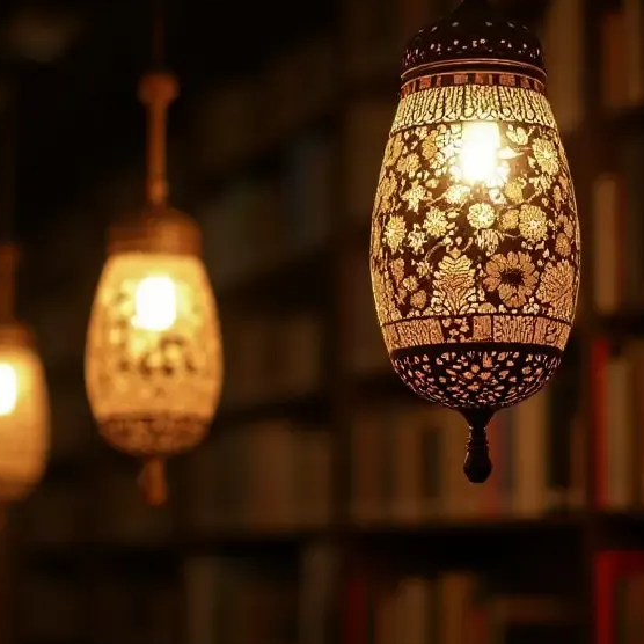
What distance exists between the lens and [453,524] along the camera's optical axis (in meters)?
3.44

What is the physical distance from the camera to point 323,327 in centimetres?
422

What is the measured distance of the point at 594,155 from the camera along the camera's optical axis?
3007mm

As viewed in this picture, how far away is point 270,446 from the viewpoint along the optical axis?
4417mm

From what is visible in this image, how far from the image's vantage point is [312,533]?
4.09 meters

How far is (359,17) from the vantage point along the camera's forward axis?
13.0ft

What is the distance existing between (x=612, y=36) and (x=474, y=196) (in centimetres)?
158

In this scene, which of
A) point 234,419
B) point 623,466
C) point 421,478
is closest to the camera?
point 623,466

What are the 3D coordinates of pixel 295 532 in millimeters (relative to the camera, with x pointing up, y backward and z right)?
(-561, -4165, -70)

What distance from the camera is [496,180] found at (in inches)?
61.2

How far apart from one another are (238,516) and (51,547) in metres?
1.98

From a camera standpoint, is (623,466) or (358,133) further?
(358,133)

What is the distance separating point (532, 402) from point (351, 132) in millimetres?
1118

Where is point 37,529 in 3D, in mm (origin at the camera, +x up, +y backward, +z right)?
(-885, -6600, -1210)

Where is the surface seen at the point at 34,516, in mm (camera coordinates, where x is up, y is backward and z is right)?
(-832, -6650, -1234)

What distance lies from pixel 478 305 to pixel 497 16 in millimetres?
347

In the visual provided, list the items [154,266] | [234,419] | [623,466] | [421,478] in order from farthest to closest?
[234,419]
[421,478]
[623,466]
[154,266]

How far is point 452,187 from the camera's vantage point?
61.2 inches

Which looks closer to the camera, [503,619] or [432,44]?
[432,44]

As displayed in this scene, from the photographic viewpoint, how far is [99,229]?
19.7 feet

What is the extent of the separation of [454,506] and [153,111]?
53.0 inches

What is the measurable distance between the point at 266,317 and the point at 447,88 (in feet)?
10.1

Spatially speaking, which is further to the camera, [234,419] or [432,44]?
[234,419]
